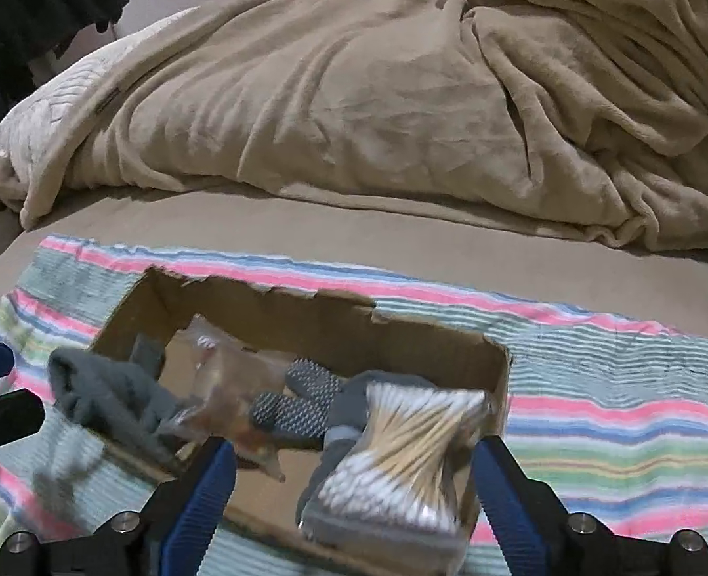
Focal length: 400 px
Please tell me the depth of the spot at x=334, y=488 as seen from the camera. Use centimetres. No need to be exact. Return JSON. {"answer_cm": 16}
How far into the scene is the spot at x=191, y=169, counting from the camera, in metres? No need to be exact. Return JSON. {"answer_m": 0.45}
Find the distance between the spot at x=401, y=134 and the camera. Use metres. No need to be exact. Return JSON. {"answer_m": 0.38}
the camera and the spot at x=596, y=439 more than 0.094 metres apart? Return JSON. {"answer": true}
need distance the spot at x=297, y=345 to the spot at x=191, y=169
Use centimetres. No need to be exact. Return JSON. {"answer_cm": 32}
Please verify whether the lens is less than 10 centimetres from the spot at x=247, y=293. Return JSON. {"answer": false}
